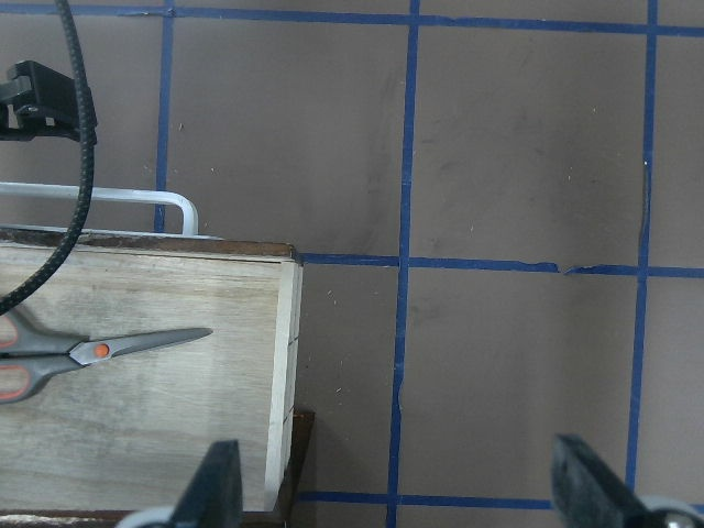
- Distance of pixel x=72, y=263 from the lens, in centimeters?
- I'd estimate 39.2cm.
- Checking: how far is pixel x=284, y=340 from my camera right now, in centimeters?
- That's 34.1cm.
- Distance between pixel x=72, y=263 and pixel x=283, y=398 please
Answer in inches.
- Roughly 7.9in in a straight line.
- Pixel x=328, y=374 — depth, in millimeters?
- Pixel x=328, y=374 sits about 511mm away.
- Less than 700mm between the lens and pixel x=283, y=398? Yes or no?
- Yes.
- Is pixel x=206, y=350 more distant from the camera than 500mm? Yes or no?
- No.
